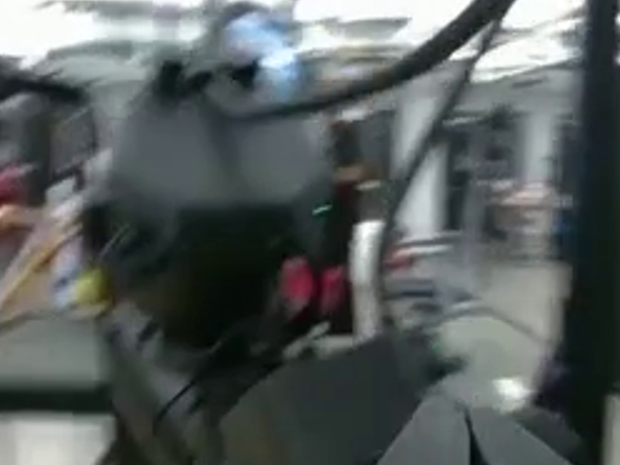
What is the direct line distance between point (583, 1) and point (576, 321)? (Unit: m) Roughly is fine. The 3D distance between point (583, 1) and point (576, 321) comes to 0.24 m.
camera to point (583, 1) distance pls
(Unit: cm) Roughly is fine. The camera sees point (583, 1) at a depth of 60 cm.
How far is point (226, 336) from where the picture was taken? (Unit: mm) Point (226, 336) has a depth from the camera of 273 mm.
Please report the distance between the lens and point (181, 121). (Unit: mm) Relative to the camera, point (181, 121) sits at a depth of 249 mm.
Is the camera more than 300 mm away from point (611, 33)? Yep.
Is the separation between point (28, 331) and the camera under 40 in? Nope.
